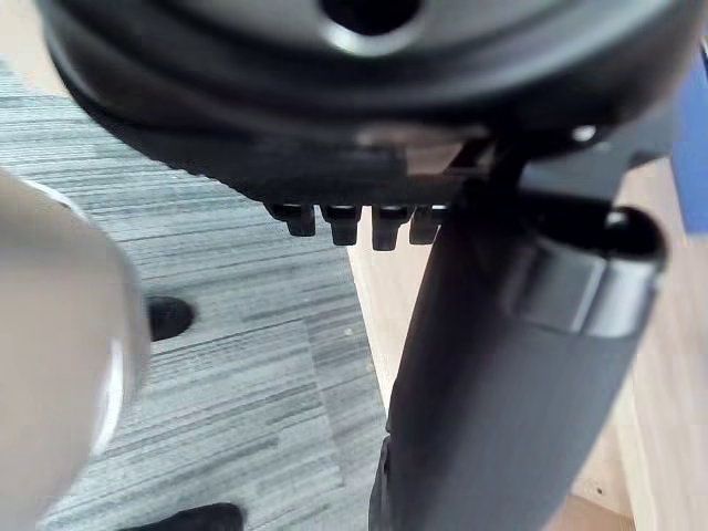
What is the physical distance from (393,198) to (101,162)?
2.038ft

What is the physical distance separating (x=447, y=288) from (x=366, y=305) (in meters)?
0.577

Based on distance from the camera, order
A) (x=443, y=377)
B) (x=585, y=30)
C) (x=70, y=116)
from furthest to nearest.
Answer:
(x=70, y=116), (x=443, y=377), (x=585, y=30)

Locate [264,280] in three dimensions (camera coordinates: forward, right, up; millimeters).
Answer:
(585, -184, 3)

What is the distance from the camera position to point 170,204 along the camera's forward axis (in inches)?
21.15

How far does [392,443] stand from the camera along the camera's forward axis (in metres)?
0.073

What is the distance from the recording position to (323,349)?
0.615 meters

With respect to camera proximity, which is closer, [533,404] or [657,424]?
[533,404]

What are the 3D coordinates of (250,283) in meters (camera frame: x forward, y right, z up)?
(0.575, -0.206, -0.002)

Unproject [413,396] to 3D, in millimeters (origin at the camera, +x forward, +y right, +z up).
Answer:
(63, 9, -22)

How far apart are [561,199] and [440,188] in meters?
0.023

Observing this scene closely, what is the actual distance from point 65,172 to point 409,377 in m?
0.649

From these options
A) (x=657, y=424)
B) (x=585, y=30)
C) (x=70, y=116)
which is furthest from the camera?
(x=70, y=116)

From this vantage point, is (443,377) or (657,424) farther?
(657,424)

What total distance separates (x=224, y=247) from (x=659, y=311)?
0.572 meters

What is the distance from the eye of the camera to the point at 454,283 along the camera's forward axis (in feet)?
0.176

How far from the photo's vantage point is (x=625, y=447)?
246 mm

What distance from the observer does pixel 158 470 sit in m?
0.496

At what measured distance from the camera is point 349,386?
0.627 meters

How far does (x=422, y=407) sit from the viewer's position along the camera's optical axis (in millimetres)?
61

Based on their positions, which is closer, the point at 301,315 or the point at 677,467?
the point at 677,467

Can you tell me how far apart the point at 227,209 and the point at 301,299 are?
0.202 m

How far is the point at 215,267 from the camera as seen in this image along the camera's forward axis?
0.555m
